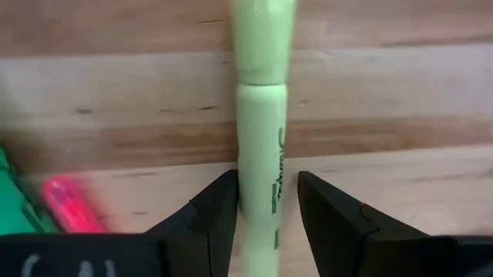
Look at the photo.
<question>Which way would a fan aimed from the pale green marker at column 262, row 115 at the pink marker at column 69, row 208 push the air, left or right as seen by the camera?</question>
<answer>Left.</answer>
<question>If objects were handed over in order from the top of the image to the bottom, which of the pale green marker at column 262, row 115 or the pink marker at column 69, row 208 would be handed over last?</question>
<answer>The pink marker.</answer>
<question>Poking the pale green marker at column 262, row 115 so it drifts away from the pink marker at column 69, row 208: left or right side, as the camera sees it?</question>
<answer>Left.</answer>
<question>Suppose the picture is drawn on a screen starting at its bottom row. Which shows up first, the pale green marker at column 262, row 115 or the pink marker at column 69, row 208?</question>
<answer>The pink marker.</answer>
